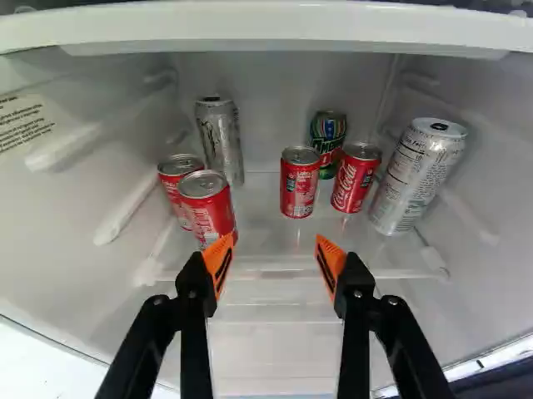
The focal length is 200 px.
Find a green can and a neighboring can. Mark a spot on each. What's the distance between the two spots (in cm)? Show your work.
Green can: at (328, 124), depth ≈ 33.6 cm
Neighboring can: at (430, 147), depth ≈ 20.8 cm
Offset in the image plane ≈ 10.7 cm
Depth offset = 33.6 - 20.8 = 12.8 cm
Total distance = sqrt(offset in the image plane^2 + depth offset^2) = sqrt(10.7^2 + 12.8^2) = 16.7 cm
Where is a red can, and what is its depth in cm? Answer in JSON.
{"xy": [301, 161], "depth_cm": 26.4}
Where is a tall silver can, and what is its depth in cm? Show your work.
Position in the image: (215, 112)
Opposite edges: (202, 143), (239, 139)
Apparent span = sqrt((239 - 202)^2 + (143 - 139)^2) = 37 px
True span ≈ 5.8 cm
Depth = focal length * true span / apparent span = 200 * 5.8 / 37 = 31.4 cm
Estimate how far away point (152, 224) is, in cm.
27.5
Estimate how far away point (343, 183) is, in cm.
30.5
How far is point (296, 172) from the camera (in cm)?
26.6
